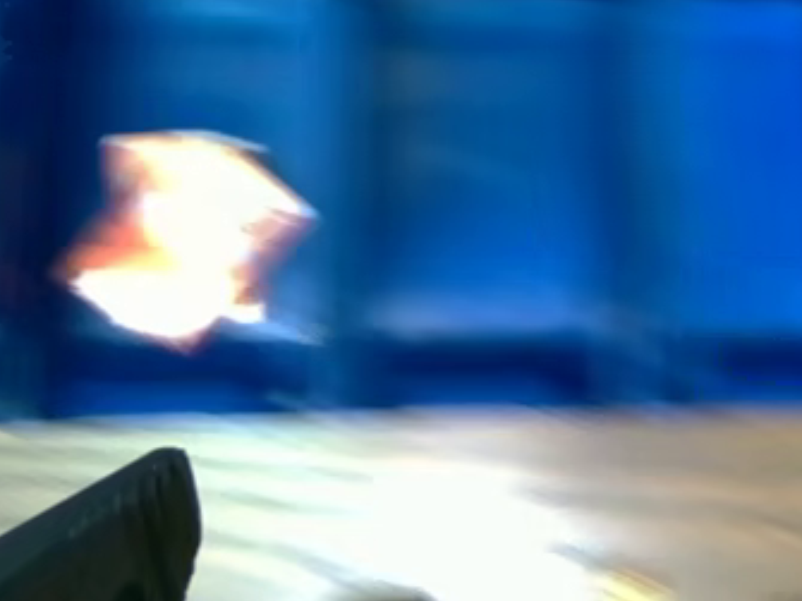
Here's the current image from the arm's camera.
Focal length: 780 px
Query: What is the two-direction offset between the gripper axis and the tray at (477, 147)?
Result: left 2.6 centimetres, down 3.3 centimetres
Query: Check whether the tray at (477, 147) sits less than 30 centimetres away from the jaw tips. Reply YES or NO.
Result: YES
